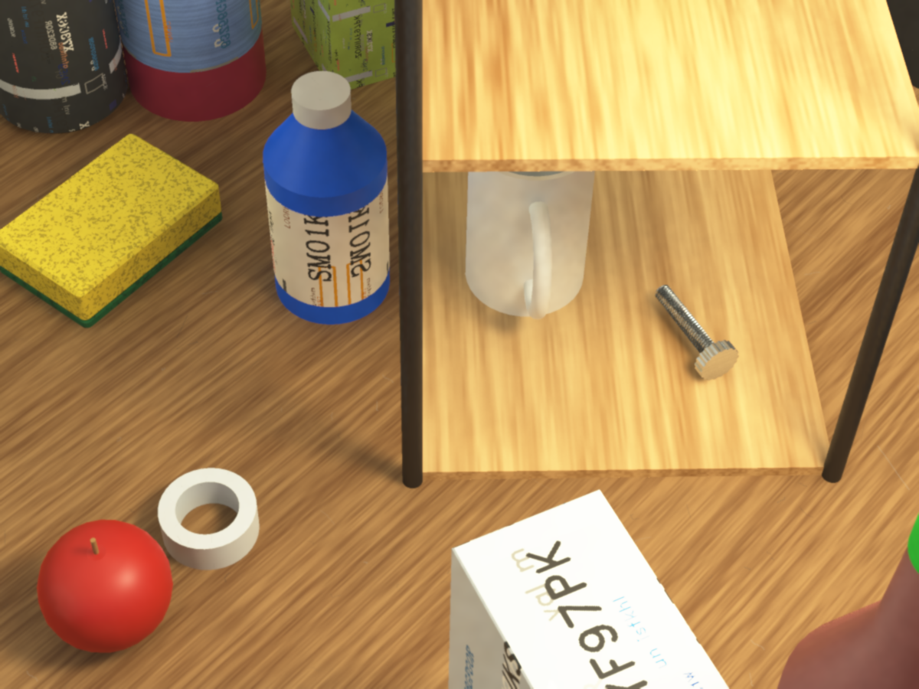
Query: What's the z-distance of the sponge at pixel x=109, y=230 from the camera?
Result: 0.940 m.
Query: Estimate the distance between the camera and pixel x=93, y=134.
Result: 1.033 m.
Query: Please tell me whether pixel x=65, y=246 or pixel x=779, y=14 is farther from the camera.
Result: Pixel x=65, y=246.
Query: What's the z-distance of the bottle at pixel x=328, y=205 from the camera?
Result: 0.864 m.
Query: Say the depth of the bolt at pixel x=709, y=351.
Result: 0.889 m.
Query: Taking pixel x=685, y=608 as the closer one, how much farther is pixel x=109, y=208?
Result: 0.130 m.
